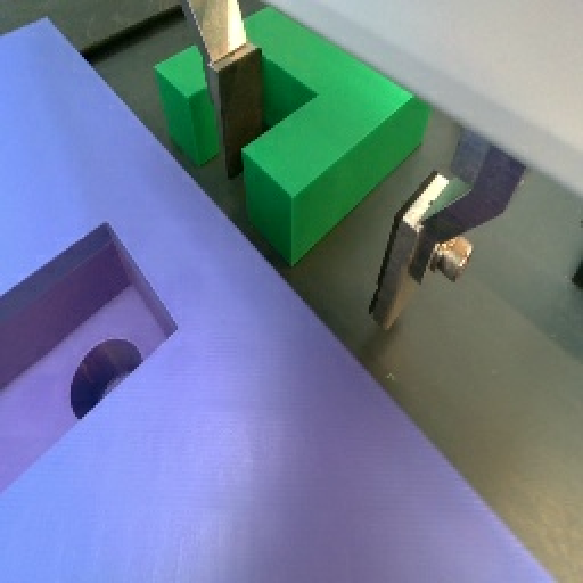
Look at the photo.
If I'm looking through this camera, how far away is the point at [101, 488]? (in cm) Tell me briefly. Somewhere near 6.2cm.
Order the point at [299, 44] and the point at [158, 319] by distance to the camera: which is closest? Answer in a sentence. The point at [158, 319] is closer to the camera.
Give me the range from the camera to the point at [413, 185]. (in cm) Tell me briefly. 17.9cm or so.
